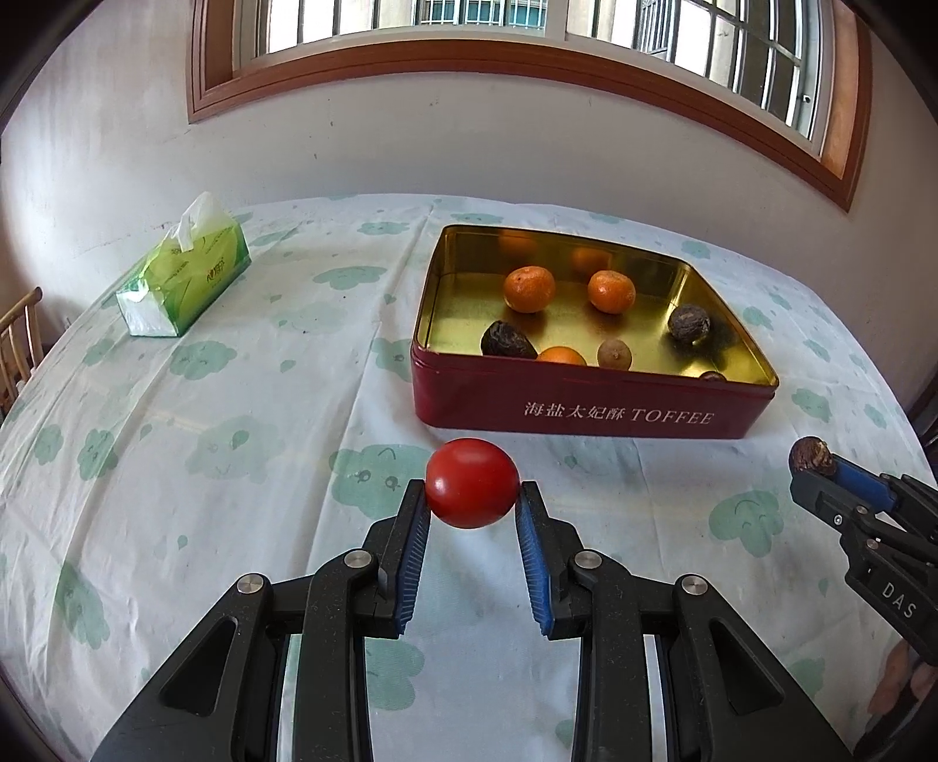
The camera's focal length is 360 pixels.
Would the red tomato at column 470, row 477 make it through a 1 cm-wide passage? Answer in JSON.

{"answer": false}

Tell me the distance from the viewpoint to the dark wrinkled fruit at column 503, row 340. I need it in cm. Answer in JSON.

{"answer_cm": 21.0}

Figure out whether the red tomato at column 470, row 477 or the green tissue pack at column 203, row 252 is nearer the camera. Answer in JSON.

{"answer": "red tomato"}

